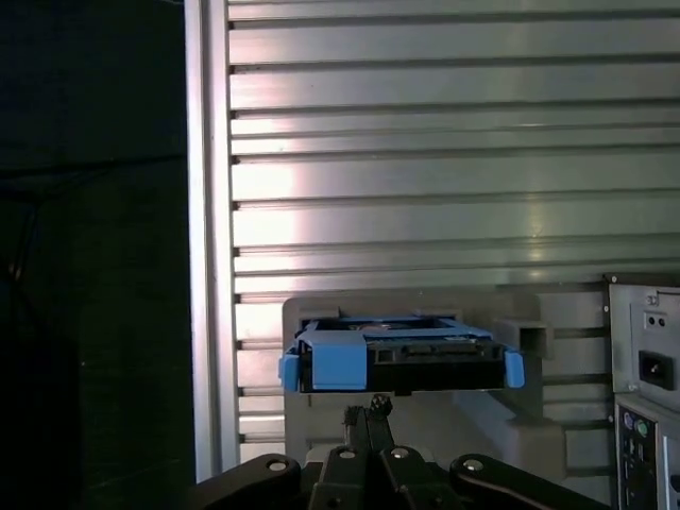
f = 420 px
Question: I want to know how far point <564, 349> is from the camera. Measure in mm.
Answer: 360 mm.

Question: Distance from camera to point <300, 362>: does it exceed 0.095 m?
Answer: Yes.

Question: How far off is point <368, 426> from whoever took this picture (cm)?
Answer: 14.6 cm.

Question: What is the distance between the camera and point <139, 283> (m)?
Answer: 1.171 m.

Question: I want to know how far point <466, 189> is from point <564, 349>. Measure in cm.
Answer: 16.1 cm.

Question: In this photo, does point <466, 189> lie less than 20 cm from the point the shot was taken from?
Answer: No.

